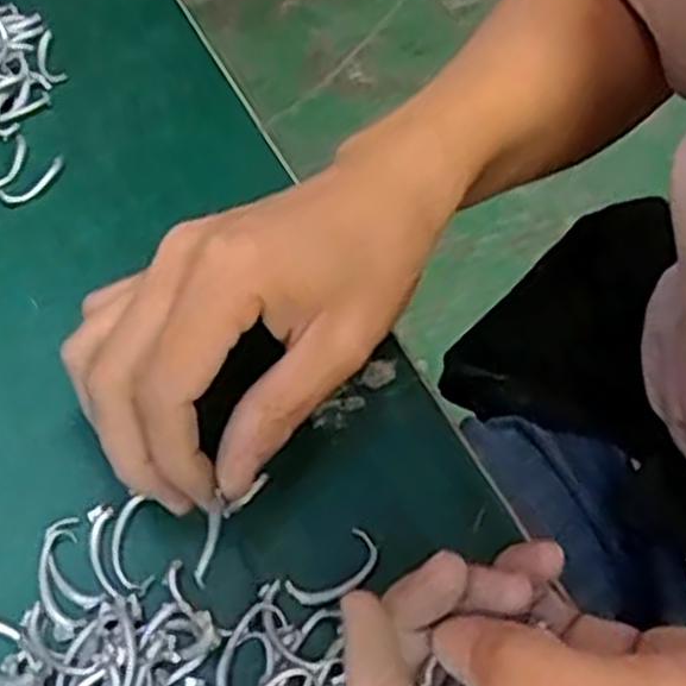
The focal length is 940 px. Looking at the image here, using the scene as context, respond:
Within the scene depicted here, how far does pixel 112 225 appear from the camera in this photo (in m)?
0.363

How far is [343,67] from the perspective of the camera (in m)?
1.510

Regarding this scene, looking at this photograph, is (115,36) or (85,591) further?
(115,36)

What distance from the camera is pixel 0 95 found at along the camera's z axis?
38.1 centimetres

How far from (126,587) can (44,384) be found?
8.3cm

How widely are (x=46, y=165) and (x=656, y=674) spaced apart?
287 mm

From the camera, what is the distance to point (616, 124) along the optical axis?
1.335 feet

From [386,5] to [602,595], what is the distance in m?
1.376

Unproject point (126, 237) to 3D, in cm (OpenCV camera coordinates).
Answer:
(-8.4, -4.1, 36.0)

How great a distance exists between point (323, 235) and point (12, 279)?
14.6 centimetres

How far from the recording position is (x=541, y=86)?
13.66 inches

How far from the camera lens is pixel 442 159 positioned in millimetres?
298

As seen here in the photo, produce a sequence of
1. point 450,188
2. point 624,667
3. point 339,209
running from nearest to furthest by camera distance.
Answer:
point 624,667
point 339,209
point 450,188

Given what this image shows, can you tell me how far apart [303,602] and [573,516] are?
17.6 cm

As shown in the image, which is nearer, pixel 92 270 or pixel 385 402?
pixel 385 402

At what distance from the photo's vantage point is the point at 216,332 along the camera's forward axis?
247mm

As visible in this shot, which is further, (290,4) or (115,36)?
(290,4)

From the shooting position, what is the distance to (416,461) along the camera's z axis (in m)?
0.302

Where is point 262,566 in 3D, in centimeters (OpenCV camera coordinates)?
(-2.5, 6.8, 28.7)

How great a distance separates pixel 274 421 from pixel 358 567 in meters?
0.054

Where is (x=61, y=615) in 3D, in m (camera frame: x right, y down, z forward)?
(-0.082, 0.079, 0.274)

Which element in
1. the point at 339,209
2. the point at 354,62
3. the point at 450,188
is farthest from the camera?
the point at 354,62

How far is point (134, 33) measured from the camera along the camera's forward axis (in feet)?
1.366
